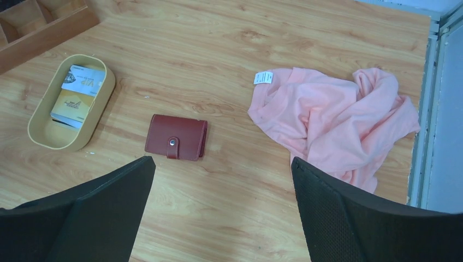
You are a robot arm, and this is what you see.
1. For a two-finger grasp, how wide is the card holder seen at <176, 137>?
About 11 cm across.
